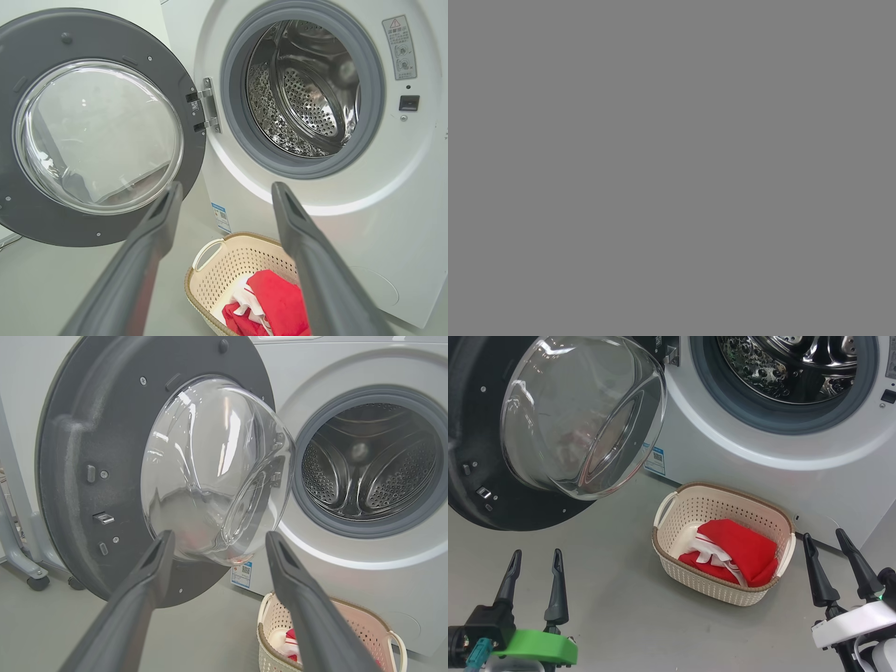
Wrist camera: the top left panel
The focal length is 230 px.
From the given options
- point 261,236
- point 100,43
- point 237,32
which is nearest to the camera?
point 100,43

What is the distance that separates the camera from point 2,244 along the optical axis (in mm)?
912

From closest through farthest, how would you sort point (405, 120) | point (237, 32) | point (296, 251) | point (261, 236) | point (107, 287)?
1. point (107, 287)
2. point (296, 251)
3. point (405, 120)
4. point (237, 32)
5. point (261, 236)

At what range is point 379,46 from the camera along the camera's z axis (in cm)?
30.9

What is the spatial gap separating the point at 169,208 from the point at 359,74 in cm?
35.4

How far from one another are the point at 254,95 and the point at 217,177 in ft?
0.794

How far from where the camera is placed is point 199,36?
18.88 inches

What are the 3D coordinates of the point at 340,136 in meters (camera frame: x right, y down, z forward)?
(0.215, -0.060, 0.441)

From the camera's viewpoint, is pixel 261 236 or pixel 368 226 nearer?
pixel 368 226

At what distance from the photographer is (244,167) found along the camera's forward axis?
58.4cm

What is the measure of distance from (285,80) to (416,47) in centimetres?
23.7

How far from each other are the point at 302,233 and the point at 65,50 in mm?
442

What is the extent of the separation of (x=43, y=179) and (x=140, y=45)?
11.26 inches

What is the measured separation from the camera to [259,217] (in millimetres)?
596

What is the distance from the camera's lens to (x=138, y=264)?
6.6cm

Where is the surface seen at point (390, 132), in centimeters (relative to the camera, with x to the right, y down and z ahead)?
(24.0, -5.1, 33.9)

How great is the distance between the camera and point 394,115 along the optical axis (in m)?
0.328

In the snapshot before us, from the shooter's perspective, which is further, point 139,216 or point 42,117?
point 139,216

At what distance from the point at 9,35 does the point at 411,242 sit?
0.680 metres

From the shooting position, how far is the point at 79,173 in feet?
1.285

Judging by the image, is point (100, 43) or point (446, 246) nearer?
point (446, 246)

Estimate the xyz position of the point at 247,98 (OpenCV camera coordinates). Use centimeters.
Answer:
(5.1, -15.8, 53.9)

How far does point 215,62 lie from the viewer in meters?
0.511
